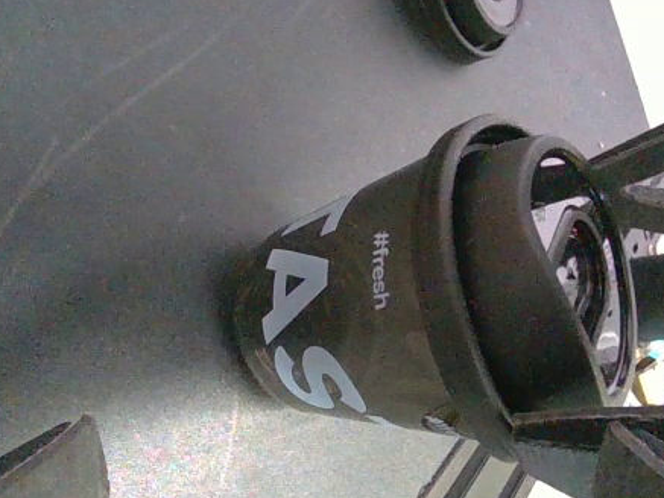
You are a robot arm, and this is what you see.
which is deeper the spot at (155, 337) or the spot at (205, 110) The spot at (205, 110).
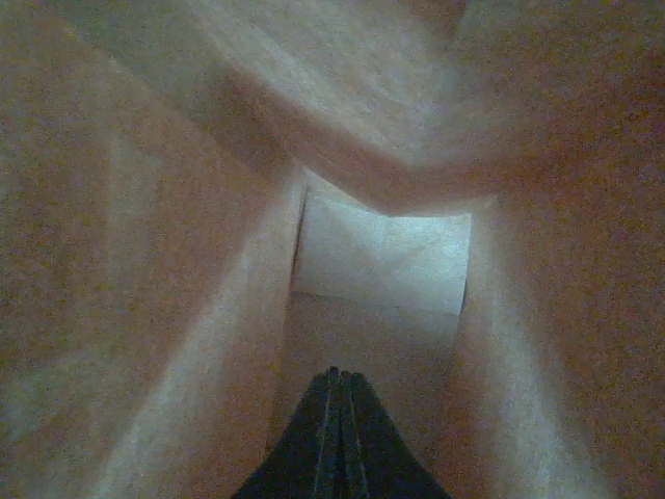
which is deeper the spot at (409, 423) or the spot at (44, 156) The spot at (409, 423).
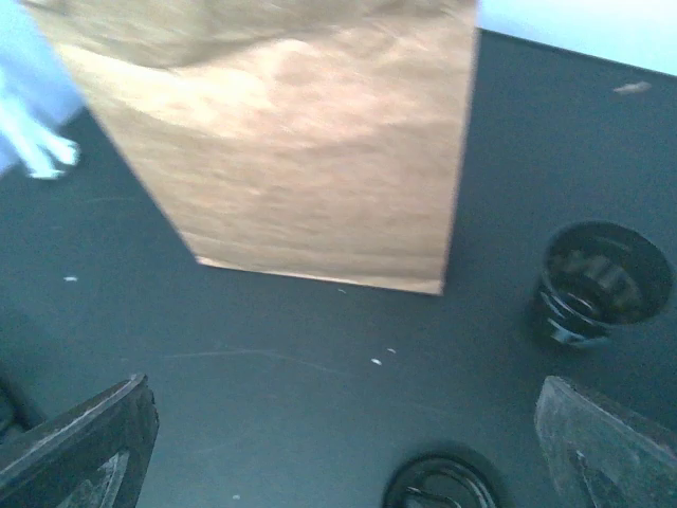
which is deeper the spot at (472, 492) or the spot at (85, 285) The spot at (85, 285).
